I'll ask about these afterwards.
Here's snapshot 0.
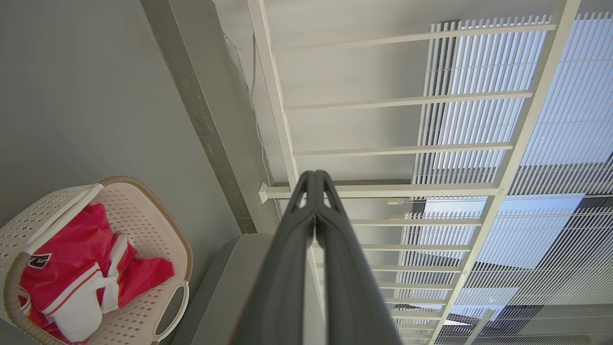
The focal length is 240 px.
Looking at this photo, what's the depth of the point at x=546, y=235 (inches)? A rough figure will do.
46 in.
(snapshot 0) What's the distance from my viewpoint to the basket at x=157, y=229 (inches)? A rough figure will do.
18 in.
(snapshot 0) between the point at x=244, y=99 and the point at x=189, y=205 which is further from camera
The point at x=244, y=99.
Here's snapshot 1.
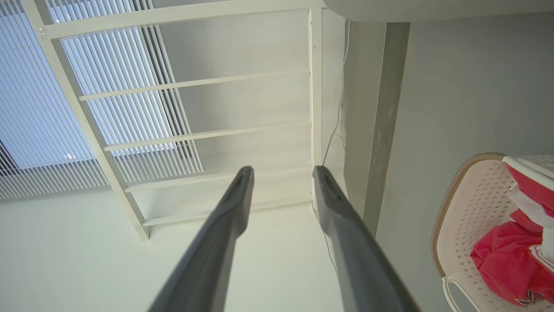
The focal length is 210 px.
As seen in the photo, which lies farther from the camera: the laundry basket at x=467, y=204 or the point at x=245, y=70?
The point at x=245, y=70.
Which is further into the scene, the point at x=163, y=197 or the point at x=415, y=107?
The point at x=163, y=197.
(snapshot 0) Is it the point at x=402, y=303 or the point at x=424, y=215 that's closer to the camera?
The point at x=424, y=215.
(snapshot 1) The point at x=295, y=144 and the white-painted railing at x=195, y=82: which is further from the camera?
The point at x=295, y=144.
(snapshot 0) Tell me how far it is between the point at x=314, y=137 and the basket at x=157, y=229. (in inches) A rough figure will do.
32 in.
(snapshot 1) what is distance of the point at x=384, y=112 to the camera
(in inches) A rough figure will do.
27 in.
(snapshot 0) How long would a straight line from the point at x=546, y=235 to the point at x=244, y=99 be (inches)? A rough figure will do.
66 in.
